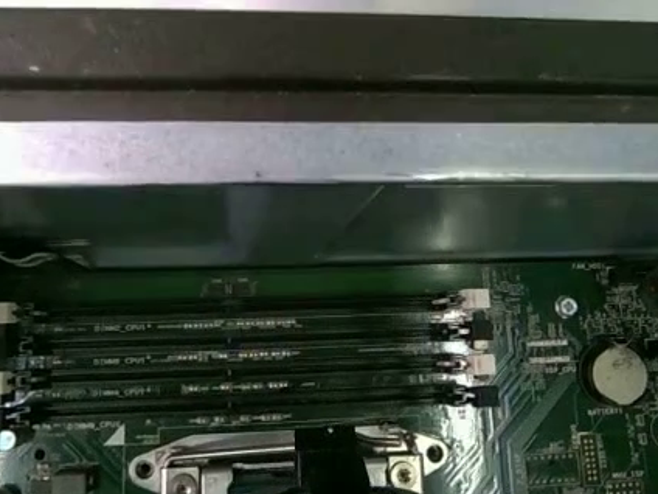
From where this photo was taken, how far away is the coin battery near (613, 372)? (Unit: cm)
About 21.8 centimeters.
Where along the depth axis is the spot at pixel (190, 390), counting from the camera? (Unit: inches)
About 7.8 inches from the camera.
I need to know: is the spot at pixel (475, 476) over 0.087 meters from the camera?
Yes.
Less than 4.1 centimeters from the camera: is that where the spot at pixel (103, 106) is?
No.
